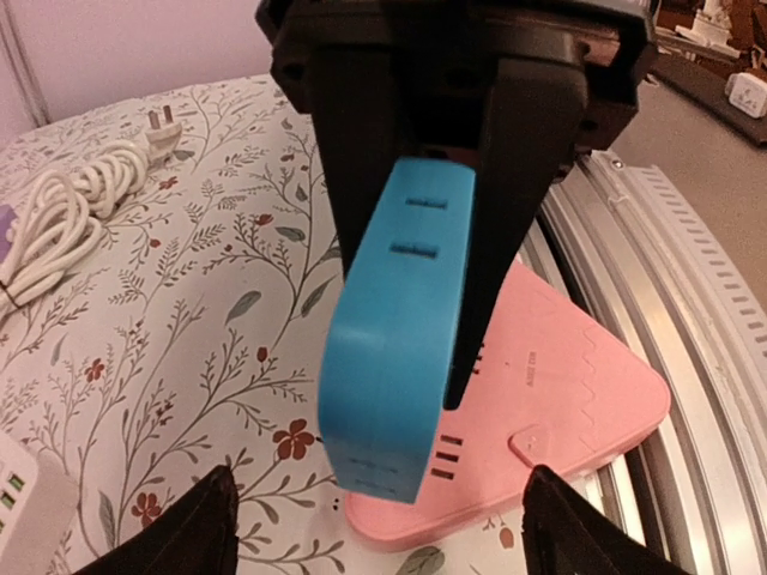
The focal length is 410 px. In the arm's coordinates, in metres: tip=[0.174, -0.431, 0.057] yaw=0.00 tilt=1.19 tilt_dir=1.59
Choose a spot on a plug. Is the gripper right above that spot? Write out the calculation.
Plug: at (163, 138)
Going straight down, the gripper lands at: (380, 493)
Error right in the image ≈ -0.194 m
Error up in the image ≈ 0.277 m
Image right, in the arm's axes = (cos(yaw), sin(yaw)) = (cos(0.00), sin(0.00)) = (1.000, 0.000)
Image up, in the arm's axes = (-sin(yaw), cos(yaw)) = (0.000, 1.000)
Move = error right × image right + error up × image up = -0.194 × (1.000, 0.000) + 0.277 × (0.000, 1.000) = (-0.194, 0.277) m
Target = tip + move = (0.174, -0.431) + (-0.194, 0.277) = (-0.020, -0.154) m
Distance to move = √((-0.194)² + 0.277²) = 0.338 m
Lined up (within 0.02 m)? 0.338 ≥ 0.02, so no
